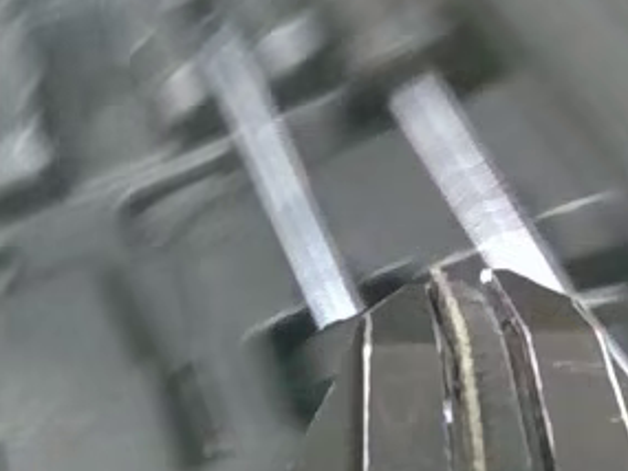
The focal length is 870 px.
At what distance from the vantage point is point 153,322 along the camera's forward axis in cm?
14.3

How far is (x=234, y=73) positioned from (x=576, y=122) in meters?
0.068

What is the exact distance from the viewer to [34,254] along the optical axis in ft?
0.540

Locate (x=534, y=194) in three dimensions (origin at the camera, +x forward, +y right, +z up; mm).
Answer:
(139, 36, 7)

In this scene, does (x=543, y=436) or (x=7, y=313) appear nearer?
(x=543, y=436)

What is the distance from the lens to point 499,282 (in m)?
0.088

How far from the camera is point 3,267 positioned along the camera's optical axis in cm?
16.6

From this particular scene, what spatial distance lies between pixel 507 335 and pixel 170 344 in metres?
0.076

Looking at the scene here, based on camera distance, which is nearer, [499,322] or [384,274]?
[499,322]

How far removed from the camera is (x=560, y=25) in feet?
0.489

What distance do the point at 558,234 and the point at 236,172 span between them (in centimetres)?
6.1

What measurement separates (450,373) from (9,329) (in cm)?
9.4

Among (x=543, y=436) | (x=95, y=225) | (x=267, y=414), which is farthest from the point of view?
(x=95, y=225)

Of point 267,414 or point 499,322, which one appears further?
point 267,414

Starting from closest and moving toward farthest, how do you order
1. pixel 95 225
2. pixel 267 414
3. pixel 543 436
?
pixel 543 436 < pixel 267 414 < pixel 95 225

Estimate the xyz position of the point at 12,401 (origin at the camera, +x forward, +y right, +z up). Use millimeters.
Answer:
(138, -45, -25)

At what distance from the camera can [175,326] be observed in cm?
14.2

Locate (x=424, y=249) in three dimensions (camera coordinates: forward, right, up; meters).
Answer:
(0.140, 0.018, -0.002)

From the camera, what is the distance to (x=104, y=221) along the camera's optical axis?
0.165 meters

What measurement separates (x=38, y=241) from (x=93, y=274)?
0.069ft

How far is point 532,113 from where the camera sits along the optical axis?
5.75 inches

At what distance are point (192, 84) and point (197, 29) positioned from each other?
1.5cm

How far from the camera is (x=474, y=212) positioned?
0.140 meters
